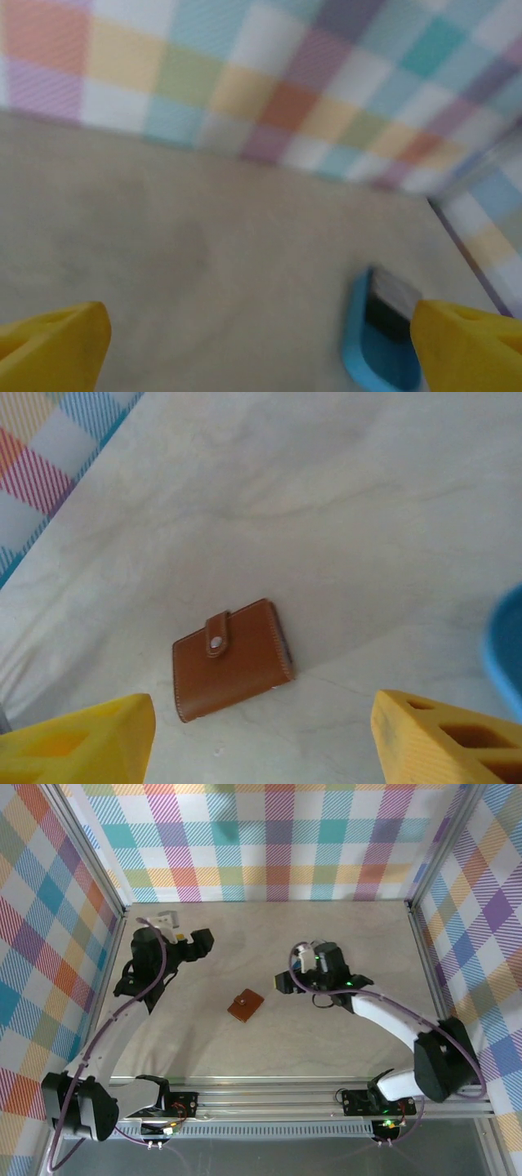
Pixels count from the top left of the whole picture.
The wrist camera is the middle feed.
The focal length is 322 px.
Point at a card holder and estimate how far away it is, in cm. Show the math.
Pixel: (231, 659)
Edges: (174, 678), (284, 636)
Size in pixels = sqrt((284 - 174)**2 + (678 - 636)**2) = 118 px
Physical size ~ 10.6 cm
Depth = focal length * physical size / size in pixels = 322 * 10.6 / 118 = 28.9 cm
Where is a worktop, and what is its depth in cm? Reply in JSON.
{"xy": [343, 515], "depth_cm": 29.2}
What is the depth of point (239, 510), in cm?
35.4
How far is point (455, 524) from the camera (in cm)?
24.4
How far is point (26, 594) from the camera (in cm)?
49.9
